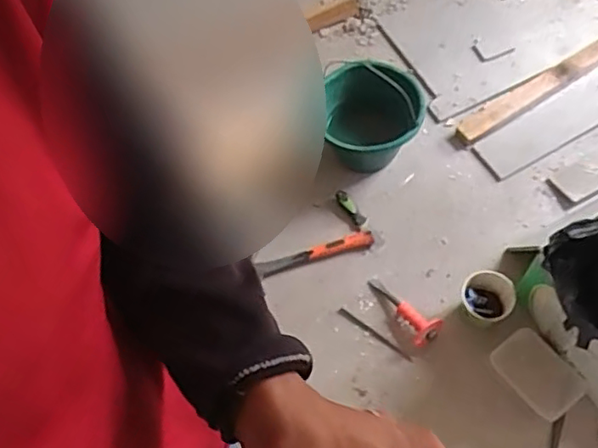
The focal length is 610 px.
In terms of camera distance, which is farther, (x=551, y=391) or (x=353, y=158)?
(x=353, y=158)

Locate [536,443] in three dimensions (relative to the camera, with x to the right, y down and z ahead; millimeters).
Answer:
(490, 453, 1251)

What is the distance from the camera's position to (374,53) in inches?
71.94

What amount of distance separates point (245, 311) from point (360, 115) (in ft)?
3.821

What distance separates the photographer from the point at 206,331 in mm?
367

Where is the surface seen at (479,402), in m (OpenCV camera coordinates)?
(0.390, 0.386, 1.309)

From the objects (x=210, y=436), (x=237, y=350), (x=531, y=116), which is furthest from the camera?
(x=531, y=116)

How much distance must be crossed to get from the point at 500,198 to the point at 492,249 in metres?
0.151

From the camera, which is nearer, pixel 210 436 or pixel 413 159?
pixel 210 436

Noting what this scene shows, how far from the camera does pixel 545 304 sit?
118.3 cm

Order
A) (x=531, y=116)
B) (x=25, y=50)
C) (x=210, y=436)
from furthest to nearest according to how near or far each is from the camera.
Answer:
(x=531, y=116), (x=210, y=436), (x=25, y=50)

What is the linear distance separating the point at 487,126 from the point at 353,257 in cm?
52.4

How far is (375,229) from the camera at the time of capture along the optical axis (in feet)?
4.966

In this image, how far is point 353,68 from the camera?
143.3 centimetres

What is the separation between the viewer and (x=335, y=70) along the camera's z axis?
148.2 centimetres

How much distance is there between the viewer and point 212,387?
0.367m

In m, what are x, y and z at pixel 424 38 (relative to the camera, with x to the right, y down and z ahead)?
(0.368, -0.545, 1.779)

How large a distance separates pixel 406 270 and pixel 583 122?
0.640 metres

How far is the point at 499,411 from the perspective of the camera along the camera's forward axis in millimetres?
1294

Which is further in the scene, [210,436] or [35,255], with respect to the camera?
[210,436]

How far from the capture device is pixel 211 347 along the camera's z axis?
36.5 cm

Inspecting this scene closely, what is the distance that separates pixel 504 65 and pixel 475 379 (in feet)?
2.909

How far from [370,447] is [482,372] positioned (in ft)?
3.515
